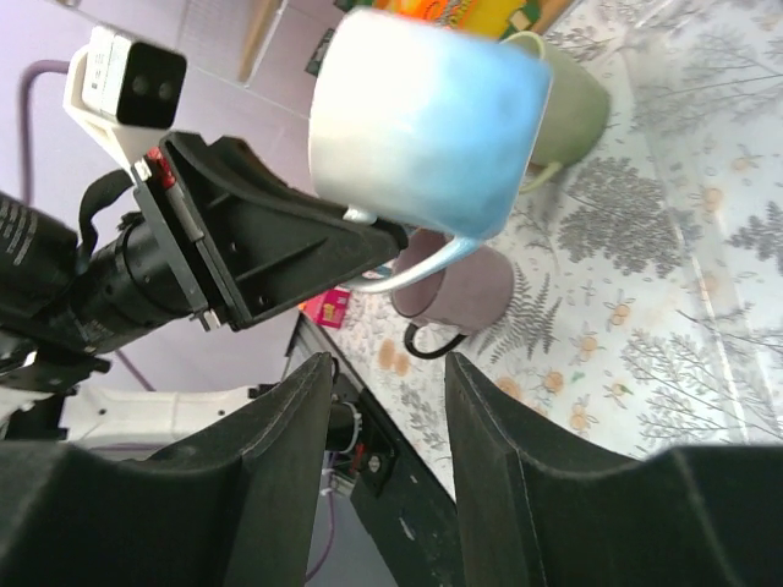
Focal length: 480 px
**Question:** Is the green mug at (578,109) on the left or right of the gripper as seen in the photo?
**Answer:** Right.

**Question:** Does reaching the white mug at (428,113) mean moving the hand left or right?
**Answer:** Right.

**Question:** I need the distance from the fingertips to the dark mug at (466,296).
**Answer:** 28.8 cm.

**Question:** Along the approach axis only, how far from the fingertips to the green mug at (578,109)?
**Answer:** 28.2 cm.

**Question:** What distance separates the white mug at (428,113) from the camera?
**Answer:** 18.8 cm.

